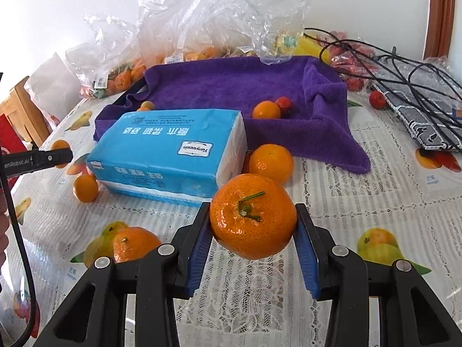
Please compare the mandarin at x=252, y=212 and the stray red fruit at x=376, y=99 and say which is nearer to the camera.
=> The mandarin.
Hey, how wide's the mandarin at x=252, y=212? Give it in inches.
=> 1.6 in.
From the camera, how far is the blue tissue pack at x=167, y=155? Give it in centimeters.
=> 16.9 cm.
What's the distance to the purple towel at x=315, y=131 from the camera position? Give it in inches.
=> 8.4 in.
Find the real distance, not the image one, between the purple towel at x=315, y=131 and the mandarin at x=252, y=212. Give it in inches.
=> 5.7 in.
